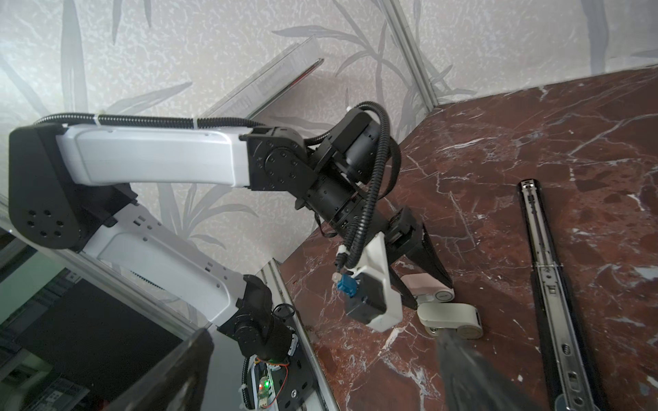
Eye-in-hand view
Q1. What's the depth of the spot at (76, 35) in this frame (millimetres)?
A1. 471 mm

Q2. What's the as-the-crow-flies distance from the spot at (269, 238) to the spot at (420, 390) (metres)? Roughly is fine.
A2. 0.54 m

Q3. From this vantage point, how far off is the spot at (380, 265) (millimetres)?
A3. 237 mm

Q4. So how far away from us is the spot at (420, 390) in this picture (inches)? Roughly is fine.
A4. 11 in

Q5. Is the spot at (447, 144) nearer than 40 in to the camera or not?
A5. Yes

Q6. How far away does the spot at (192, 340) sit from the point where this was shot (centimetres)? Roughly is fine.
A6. 8 cm

